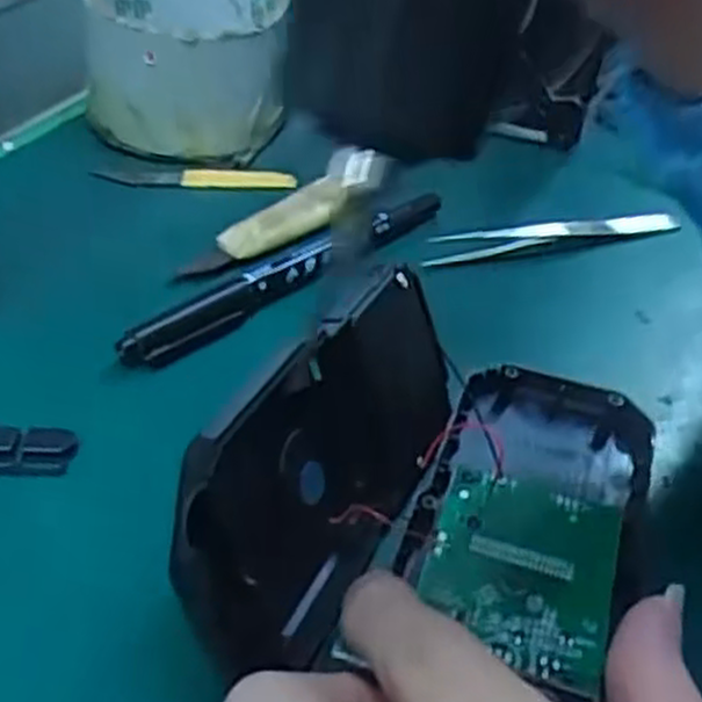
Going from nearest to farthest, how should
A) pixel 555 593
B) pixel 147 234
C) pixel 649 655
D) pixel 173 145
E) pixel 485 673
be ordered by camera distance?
1. pixel 485 673
2. pixel 649 655
3. pixel 555 593
4. pixel 147 234
5. pixel 173 145

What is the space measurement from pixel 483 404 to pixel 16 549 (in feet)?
0.45

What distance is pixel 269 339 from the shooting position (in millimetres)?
292

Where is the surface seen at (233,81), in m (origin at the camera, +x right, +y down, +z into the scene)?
(-0.045, -0.102, 0.352)

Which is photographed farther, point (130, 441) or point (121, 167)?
point (121, 167)

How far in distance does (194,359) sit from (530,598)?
125 millimetres

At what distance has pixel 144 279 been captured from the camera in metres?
0.31

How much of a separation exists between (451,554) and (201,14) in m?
0.28

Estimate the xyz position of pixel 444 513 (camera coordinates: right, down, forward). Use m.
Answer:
(0.024, 0.041, 0.237)

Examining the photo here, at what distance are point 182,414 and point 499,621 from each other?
0.11 metres

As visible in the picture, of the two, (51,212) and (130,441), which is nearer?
(130,441)

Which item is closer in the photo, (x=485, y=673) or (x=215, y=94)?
(x=485, y=673)

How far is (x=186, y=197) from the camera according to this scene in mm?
349

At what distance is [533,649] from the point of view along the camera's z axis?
0.21m

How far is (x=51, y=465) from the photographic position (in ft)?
0.82

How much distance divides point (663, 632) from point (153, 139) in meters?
0.26

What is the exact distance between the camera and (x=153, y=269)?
317mm

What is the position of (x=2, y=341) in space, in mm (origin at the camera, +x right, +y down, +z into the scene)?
(-108, -3, 285)

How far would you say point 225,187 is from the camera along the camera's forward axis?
0.36 m

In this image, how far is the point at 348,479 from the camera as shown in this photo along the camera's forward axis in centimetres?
24.2

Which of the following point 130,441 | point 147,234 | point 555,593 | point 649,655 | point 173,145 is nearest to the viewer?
point 649,655

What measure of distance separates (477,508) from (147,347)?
0.11 meters

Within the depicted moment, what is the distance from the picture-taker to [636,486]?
26.0 centimetres
